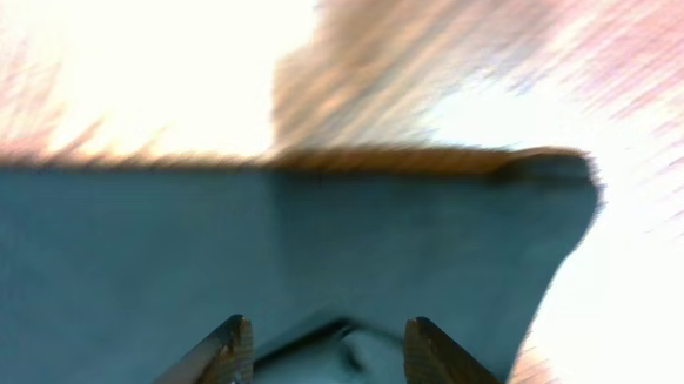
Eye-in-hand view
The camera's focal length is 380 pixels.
The surface at x=455, y=327 is how far from the camera (cm)?
~19.2 cm

The surface at x=678, y=161 is how far from the camera (cm)?
~14.4 cm

The surface at x=574, y=64 is how far from the camera (cm)?
~12.8 cm

The surface at x=628, y=260 is how far from the camera (cm)?
~16.8 cm

The surface at x=410, y=187 is how far from the camera (cm)?
~15.2 cm

The surface at x=240, y=66 is how far from the camera (cm)?
~13.0 cm

Estimate the camera's range to the surface at x=558, y=213. [cm]
~15.6 cm

How far would I have to move to get from the surface at x=410, y=187 to the surface at x=455, y=327 in a straight line (cm)?
~8.5 cm

